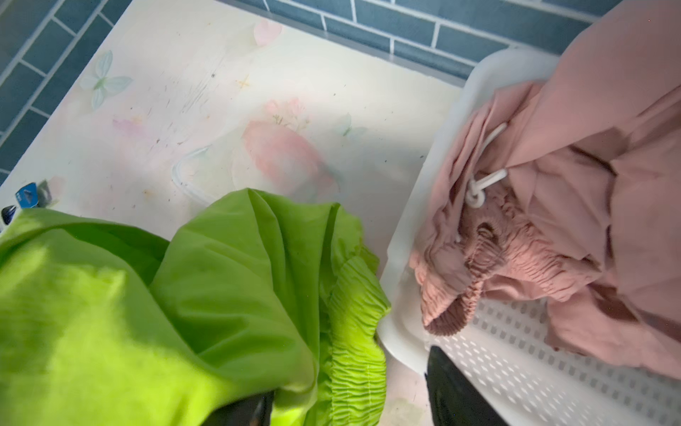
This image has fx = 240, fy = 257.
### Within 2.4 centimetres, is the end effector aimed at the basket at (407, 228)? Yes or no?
no

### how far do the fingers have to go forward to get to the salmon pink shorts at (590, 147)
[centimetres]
12.4 centimetres

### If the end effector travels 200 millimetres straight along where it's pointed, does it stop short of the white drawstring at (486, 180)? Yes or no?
no

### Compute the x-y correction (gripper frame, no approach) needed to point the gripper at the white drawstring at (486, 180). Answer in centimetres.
11.7 centimetres to the right, 2.7 centimetres up

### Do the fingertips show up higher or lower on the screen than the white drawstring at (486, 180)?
lower

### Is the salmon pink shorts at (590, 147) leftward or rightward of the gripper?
right

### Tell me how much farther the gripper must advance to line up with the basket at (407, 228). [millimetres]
106 millimetres

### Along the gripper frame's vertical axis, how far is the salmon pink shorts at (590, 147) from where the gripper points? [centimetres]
5.3 centimetres up

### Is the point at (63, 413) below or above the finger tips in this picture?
below

